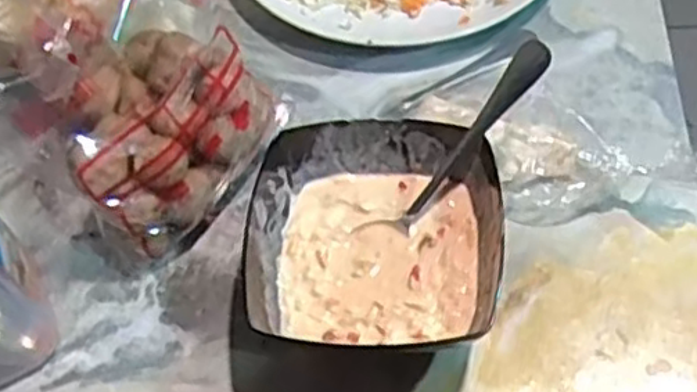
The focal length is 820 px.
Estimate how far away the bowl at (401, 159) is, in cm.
48.5
